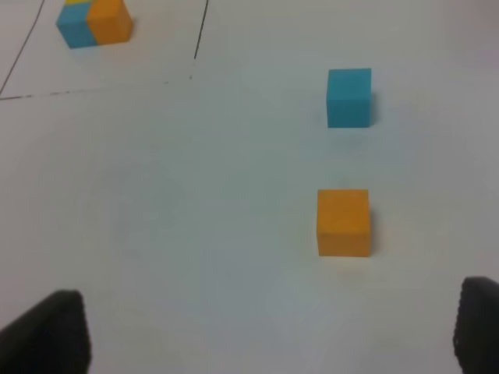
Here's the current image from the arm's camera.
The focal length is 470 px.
The distance separating the blue cube at column 349, row 97 from the fingertips is 0.347 m.
The horizontal offset in the image from the tool tip to the orange cube at column 343, row 221 is 0.069 m right.
